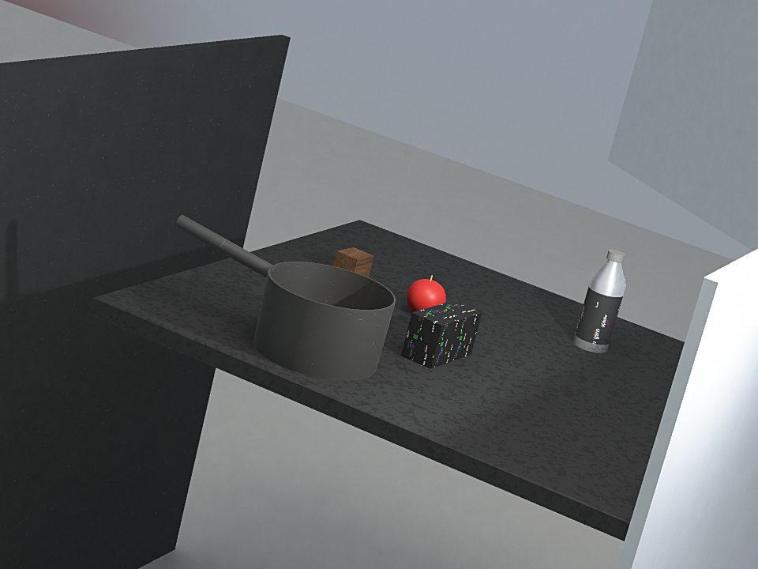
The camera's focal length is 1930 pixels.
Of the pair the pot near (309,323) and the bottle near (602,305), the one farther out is the bottle.
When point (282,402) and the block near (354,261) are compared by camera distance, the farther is point (282,402).
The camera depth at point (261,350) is 2.9 m.
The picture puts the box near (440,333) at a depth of 3.0 m.
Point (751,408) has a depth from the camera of 3.0 m.
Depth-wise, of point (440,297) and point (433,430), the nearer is point (433,430).
